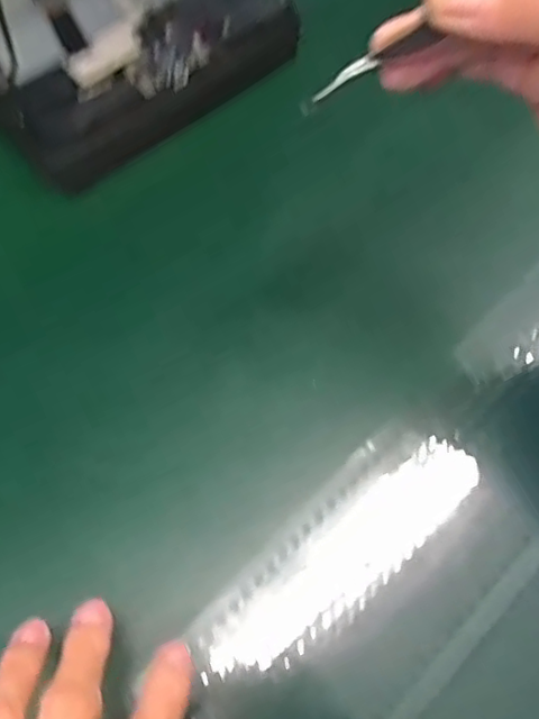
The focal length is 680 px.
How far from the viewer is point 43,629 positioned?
207 mm

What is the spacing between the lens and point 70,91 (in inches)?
13.43

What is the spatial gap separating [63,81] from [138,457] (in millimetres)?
297

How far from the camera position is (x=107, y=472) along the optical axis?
0.546m

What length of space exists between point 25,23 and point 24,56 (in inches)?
0.85

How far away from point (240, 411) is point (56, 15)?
11.88 inches

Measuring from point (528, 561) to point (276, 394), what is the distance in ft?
1.020

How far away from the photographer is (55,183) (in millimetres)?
338

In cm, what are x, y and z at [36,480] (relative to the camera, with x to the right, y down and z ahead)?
(-19.0, 9.9, 52.8)

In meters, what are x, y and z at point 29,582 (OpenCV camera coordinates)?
(-0.202, 0.188, 0.533)

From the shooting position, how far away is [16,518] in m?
0.524

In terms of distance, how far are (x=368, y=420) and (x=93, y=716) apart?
0.404 metres

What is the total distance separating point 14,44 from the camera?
352mm

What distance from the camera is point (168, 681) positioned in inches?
7.40

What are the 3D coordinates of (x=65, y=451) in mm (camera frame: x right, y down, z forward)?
(-165, 76, 529)

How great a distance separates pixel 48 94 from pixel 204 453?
0.309 m

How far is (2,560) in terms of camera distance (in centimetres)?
52.1

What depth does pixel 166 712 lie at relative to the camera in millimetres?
179
